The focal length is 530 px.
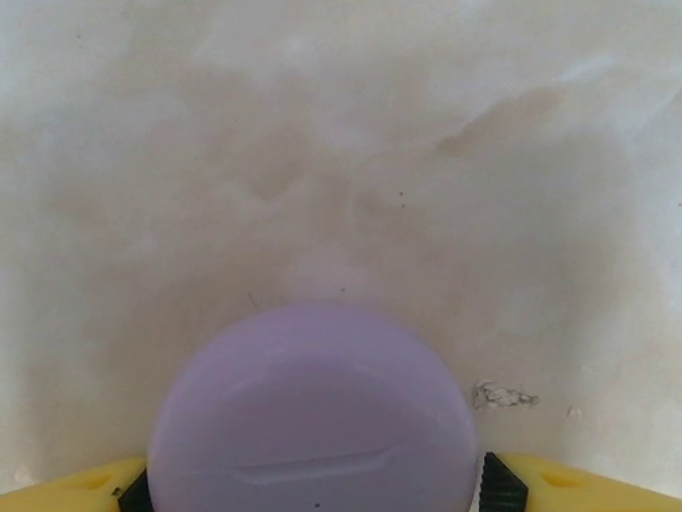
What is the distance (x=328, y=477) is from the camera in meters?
0.073

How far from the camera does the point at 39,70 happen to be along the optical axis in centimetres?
7.7

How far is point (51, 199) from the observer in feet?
0.262

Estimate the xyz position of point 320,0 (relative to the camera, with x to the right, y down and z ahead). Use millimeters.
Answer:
(-3, -37, 79)

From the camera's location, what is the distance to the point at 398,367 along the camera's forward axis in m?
0.074

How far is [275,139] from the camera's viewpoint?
0.082 metres

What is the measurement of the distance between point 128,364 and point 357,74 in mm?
59

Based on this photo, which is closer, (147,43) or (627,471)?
(147,43)

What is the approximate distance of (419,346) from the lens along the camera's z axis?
8.0 cm

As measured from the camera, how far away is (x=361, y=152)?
84 millimetres

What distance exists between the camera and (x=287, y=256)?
0.280 ft

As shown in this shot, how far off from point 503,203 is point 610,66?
2.6 centimetres

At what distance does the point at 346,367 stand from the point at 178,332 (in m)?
0.031

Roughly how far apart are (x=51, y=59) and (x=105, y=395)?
0.053m

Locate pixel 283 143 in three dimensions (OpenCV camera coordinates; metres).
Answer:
(-0.009, -0.017, 0.082)

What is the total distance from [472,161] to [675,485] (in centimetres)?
7.4

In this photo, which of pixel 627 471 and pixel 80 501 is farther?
pixel 627 471

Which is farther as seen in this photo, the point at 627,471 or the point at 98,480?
the point at 627,471

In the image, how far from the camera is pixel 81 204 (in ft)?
0.264

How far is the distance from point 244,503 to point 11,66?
2.82 inches

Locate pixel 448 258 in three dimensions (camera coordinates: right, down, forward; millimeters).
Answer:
(18, 1, 88)
